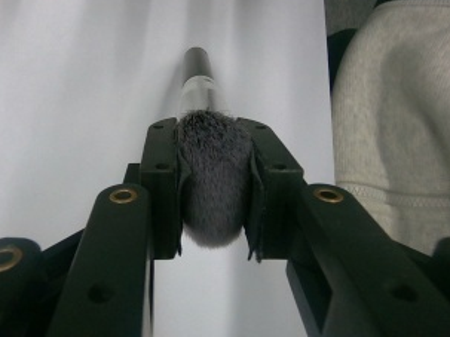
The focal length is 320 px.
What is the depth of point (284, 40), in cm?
23.9
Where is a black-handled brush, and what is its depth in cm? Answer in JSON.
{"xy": [213, 140], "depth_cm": 9.3}
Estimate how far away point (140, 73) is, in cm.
21.9
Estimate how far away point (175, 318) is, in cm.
17.3
